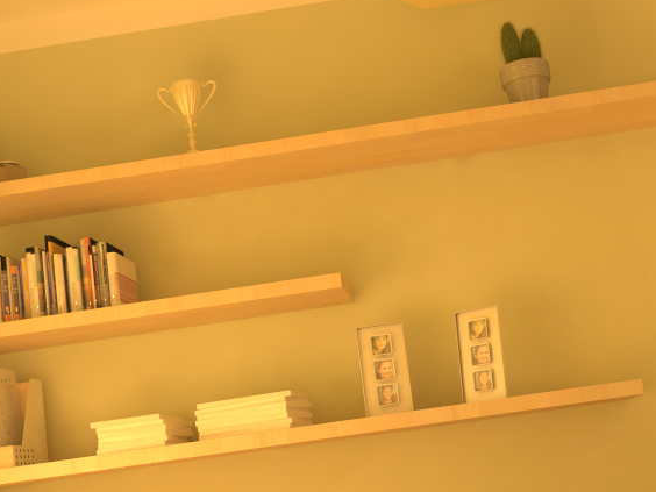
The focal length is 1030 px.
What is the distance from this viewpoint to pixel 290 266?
315 centimetres

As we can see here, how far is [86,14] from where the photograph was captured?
3408 mm

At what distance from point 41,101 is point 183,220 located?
610 millimetres

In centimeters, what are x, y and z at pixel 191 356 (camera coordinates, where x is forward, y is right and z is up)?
(314, -41, -33)

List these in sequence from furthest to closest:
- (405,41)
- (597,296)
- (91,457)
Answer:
(405,41) → (597,296) → (91,457)

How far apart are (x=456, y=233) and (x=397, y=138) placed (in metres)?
0.38

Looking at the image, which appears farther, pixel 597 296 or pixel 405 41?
pixel 405 41

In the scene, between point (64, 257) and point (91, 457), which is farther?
point (64, 257)

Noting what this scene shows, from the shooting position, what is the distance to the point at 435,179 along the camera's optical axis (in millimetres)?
3142

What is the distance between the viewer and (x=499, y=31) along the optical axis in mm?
3210

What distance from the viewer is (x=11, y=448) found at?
113 inches

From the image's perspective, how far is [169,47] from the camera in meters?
3.35

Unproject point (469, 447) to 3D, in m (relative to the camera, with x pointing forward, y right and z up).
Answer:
(2.97, 0.41, -0.59)

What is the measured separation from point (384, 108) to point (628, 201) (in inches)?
31.4

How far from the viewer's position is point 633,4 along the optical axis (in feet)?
10.4

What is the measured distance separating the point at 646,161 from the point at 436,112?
0.65 m

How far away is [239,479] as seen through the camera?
3042 mm

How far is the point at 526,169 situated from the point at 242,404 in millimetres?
1103

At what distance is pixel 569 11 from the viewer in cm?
319

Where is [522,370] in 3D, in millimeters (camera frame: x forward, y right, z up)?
(2992, 573, -366)

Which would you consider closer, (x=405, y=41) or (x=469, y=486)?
(x=469, y=486)

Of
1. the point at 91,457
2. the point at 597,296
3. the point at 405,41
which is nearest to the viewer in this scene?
the point at 91,457

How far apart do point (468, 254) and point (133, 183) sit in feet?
3.28
